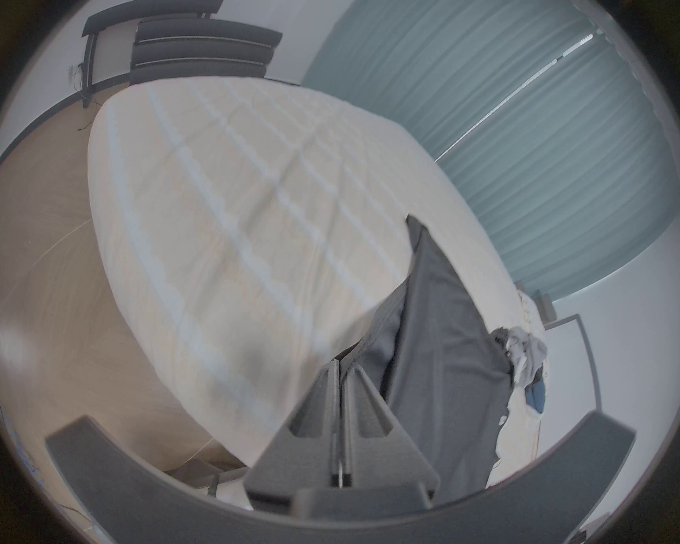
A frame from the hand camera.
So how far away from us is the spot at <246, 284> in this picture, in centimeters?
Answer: 14.3 centimeters, roughly.
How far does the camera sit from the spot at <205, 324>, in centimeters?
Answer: Estimated at 11.5 centimeters.
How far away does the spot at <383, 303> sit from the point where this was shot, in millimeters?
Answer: 217 millimeters, roughly.
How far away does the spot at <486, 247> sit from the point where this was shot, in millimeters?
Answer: It's 795 millimeters away.
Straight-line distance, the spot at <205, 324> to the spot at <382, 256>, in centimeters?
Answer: Around 22.0 centimeters.
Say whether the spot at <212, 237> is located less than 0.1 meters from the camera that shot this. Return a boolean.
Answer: False
